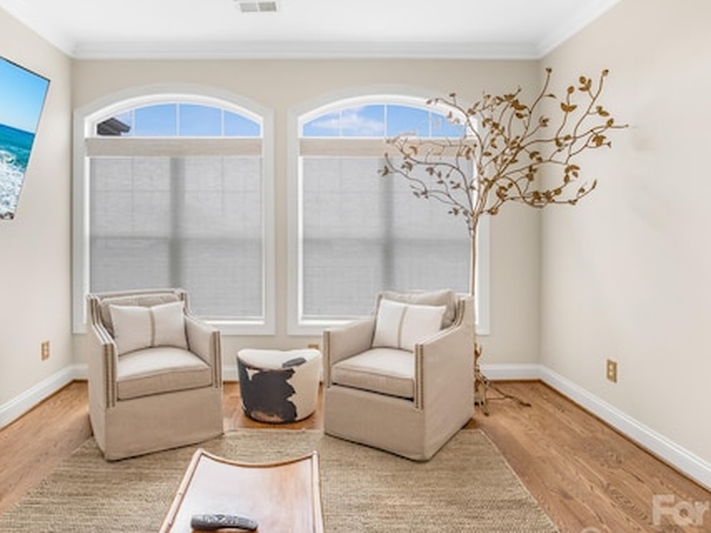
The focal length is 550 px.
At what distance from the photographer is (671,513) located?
8.45 ft

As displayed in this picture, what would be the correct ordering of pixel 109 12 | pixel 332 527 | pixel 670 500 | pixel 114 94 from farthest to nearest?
pixel 114 94, pixel 109 12, pixel 670 500, pixel 332 527

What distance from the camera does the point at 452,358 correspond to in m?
3.21

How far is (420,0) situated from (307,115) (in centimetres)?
125

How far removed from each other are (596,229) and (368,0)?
6.68ft

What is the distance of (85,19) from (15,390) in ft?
8.14

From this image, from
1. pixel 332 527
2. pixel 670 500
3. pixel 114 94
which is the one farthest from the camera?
pixel 114 94

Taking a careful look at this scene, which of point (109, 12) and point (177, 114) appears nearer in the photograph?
point (109, 12)

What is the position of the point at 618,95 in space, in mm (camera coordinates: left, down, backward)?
(-1548, -1023, -3418)

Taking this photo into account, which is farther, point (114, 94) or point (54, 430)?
point (114, 94)

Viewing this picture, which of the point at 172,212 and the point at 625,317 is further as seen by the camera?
the point at 172,212

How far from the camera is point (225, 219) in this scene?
4.25 meters

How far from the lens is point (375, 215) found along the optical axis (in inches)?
173

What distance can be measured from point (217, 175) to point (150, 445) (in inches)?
84.9

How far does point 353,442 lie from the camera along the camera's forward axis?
3.14 metres

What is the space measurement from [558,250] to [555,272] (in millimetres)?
174

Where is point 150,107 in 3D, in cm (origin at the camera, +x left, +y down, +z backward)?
(165, -128, -419)

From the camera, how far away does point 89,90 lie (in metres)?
4.00

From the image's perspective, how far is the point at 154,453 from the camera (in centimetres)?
285

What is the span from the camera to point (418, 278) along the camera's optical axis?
14.7ft

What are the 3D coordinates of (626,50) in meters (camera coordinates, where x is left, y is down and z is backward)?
(-1.55, -1.25, -3.31)

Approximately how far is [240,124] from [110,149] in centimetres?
104

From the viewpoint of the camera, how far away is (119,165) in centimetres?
412
